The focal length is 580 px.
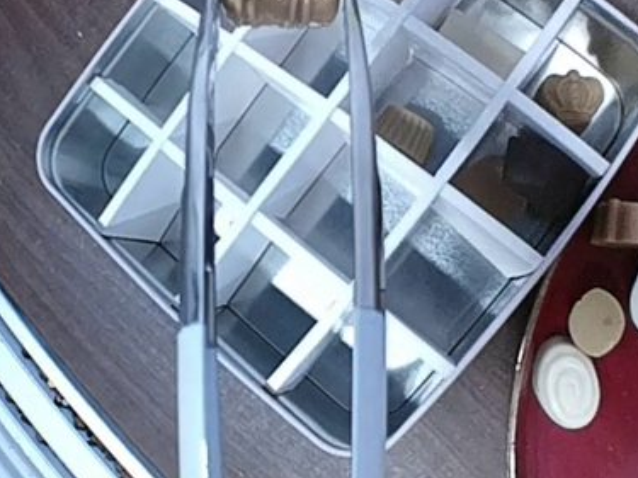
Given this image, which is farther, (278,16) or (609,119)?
(609,119)

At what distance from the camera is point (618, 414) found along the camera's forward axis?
215mm

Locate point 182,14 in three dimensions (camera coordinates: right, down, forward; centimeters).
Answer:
(-5.2, -8.7, 20.9)

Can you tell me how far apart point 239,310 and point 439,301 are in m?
0.087

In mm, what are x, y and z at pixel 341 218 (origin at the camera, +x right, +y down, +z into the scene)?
(9, -9, 245)

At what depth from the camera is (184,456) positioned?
0.246 ft

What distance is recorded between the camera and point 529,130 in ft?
0.656

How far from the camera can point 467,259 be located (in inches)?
9.07

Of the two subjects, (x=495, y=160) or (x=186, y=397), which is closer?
(x=186, y=397)

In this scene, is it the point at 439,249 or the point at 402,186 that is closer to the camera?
the point at 402,186

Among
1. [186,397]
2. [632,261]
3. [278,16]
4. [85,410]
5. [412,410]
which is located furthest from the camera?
[85,410]

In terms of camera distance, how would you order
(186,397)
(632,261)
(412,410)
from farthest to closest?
(632,261) > (412,410) > (186,397)

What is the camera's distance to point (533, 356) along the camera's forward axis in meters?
0.213

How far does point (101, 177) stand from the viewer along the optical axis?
250 millimetres

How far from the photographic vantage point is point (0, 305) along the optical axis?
0.284m

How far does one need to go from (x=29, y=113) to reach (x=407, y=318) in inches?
8.81

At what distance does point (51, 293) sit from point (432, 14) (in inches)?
8.90

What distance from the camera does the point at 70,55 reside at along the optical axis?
278mm

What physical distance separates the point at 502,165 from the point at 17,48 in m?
0.266

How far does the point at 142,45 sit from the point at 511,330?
19.4 cm

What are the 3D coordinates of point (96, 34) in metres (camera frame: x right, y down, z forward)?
(-0.116, -0.108, 0.275)

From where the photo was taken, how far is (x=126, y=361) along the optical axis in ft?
0.872

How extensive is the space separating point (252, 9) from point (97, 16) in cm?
19.6
